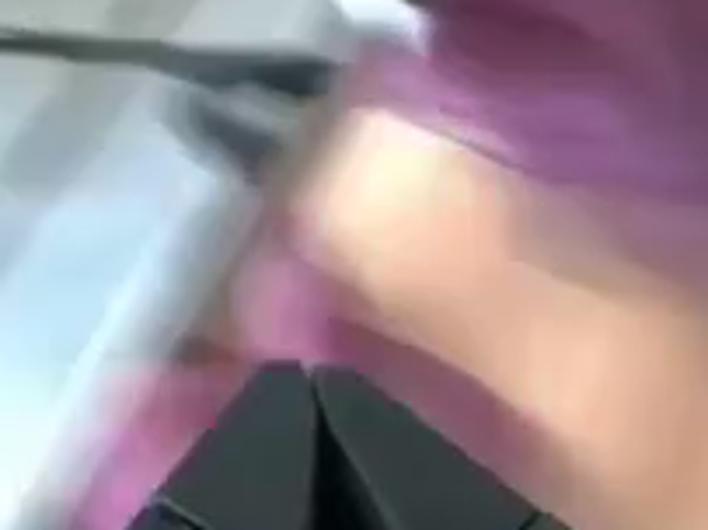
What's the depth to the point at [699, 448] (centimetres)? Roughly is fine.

roughly 49 centimetres

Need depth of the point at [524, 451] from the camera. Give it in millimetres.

roughly 486 millimetres

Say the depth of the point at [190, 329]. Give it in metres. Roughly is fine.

roughly 0.63 metres

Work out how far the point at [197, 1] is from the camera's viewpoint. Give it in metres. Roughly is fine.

roughly 2.45 metres

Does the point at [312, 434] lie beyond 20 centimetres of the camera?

no

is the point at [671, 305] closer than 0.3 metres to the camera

no

